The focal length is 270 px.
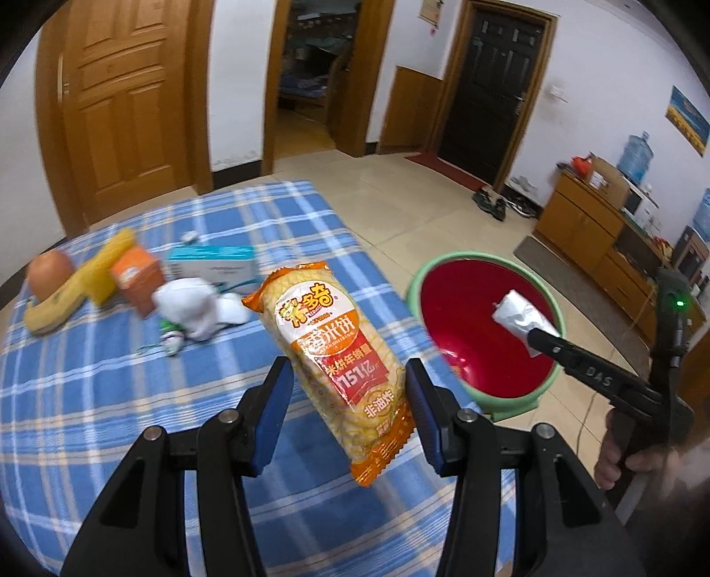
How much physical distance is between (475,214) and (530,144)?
103.0 cm

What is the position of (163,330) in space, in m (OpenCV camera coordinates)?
(-0.163, 0.032, 0.193)

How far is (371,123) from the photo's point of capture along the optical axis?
1986mm

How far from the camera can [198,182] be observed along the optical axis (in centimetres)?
134.9

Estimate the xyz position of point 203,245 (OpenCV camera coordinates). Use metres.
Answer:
(-0.181, -0.059, 0.293)

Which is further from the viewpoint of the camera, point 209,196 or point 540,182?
point 540,182

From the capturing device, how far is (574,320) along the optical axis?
115.0 centimetres

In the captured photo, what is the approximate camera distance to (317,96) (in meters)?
2.85

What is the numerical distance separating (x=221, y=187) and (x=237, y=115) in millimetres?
467

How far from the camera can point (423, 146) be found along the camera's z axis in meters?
2.58

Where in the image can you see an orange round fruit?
[49, 273]

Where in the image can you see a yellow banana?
(53,306)

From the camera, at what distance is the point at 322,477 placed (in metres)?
0.16

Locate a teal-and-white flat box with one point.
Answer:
[213, 262]

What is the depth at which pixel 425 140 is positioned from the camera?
2.53 meters

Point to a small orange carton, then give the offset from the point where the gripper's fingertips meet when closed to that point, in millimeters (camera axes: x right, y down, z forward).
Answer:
[138, 278], offset (-187, -48, 55)

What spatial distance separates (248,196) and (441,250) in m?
1.16

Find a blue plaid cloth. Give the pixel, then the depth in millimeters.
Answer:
[133, 400], 159 millimeters

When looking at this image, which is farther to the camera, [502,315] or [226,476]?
[502,315]

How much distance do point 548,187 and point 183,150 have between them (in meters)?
2.84

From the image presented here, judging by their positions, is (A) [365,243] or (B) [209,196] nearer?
(B) [209,196]

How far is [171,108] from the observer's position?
3.421 feet
